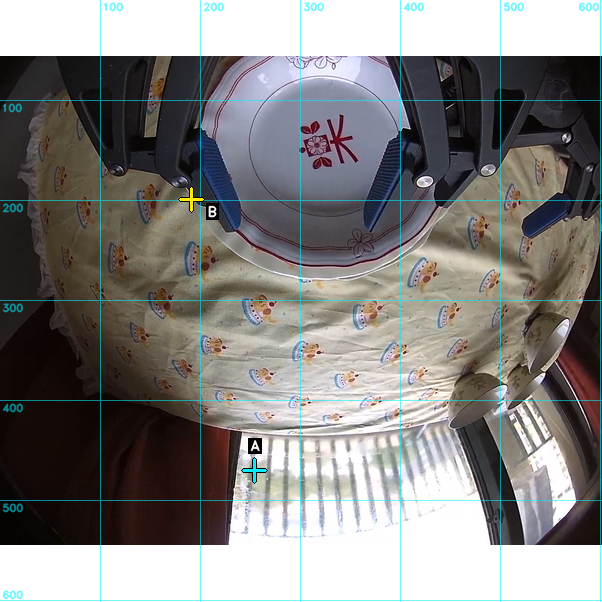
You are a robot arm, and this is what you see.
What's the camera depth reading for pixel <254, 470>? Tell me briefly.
It's 44.4 cm away.
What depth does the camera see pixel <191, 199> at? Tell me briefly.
Roughly 17.7 cm from the viewpoint.
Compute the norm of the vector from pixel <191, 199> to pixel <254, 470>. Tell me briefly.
Around 60.6 cm.
